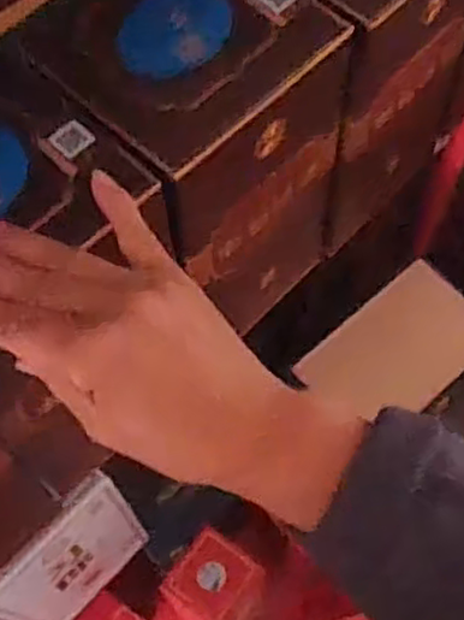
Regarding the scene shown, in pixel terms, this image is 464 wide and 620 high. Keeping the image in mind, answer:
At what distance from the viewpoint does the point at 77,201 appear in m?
0.363

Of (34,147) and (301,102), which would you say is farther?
(301,102)

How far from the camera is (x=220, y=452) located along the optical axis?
316 mm

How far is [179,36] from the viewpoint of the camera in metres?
0.400

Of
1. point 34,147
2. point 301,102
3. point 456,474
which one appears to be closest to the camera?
point 456,474

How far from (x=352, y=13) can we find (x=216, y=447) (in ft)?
0.765

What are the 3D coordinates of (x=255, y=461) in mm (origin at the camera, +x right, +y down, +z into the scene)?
(9, 58, 315)

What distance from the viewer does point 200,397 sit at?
309mm

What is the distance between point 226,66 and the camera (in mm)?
398

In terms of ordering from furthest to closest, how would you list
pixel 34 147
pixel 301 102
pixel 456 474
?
pixel 301 102, pixel 34 147, pixel 456 474

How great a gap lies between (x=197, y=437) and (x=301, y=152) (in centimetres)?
21.3

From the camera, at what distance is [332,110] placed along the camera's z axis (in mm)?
458

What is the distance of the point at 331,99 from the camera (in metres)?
0.448

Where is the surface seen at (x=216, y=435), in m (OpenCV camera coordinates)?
(-0.006, 0.048, 0.311)

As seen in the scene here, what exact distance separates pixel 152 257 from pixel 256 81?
0.375ft

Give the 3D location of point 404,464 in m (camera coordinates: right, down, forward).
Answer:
(0.064, 0.057, 0.298)

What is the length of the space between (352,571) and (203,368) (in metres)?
0.095

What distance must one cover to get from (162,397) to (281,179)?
0.200m

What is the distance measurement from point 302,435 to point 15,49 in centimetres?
23.3

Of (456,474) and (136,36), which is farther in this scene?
(136,36)

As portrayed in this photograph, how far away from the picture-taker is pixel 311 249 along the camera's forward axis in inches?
23.58

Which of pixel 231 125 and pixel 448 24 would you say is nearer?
pixel 231 125

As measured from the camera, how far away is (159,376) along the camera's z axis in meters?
0.306
